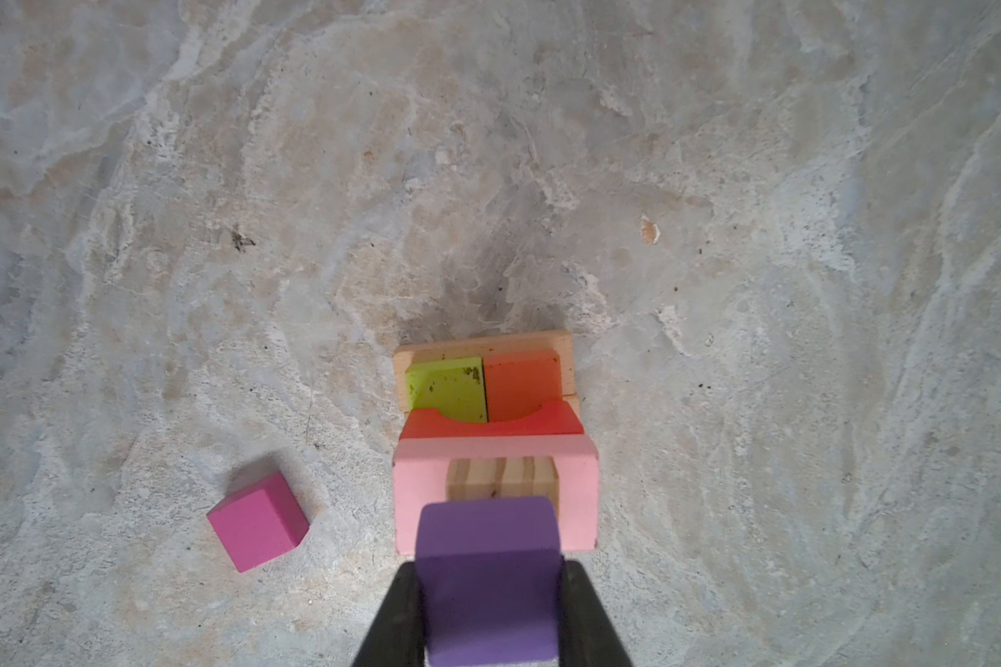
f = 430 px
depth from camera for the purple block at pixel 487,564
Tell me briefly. The camera is 8.7 cm from the purple block at pixel 487,564.
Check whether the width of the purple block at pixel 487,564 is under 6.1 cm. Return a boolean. True
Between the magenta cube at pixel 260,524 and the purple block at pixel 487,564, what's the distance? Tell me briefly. About 14.9 cm, straight-line.
